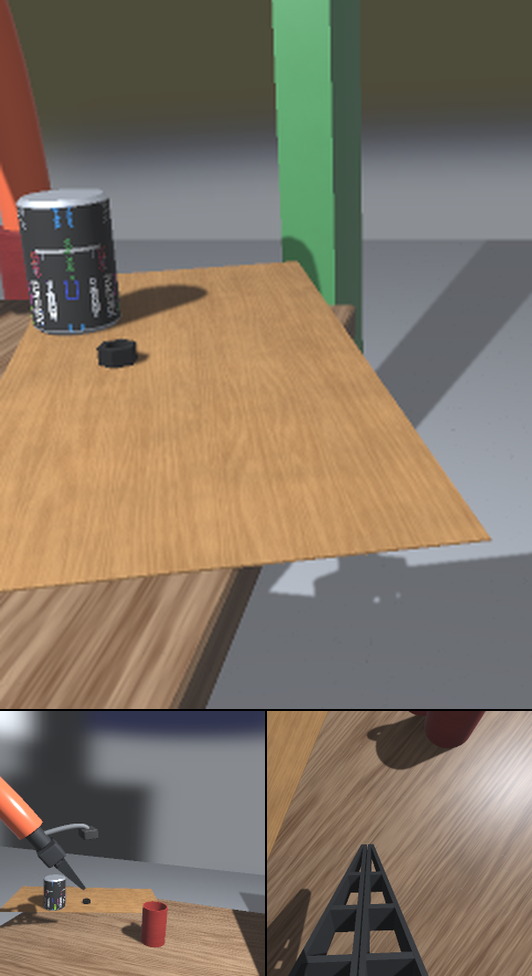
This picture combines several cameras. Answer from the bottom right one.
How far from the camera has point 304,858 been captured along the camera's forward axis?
283 millimetres

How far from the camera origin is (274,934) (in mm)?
282

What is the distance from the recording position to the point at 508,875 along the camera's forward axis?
28.5 centimetres

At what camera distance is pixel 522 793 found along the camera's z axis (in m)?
0.286

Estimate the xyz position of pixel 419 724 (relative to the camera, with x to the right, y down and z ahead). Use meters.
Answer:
(0.028, -0.178, 0.286)

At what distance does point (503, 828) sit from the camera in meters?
0.285

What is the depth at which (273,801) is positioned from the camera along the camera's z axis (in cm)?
28.2

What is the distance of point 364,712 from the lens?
285 mm

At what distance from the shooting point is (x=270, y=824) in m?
0.282

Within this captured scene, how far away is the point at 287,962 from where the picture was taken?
282 millimetres
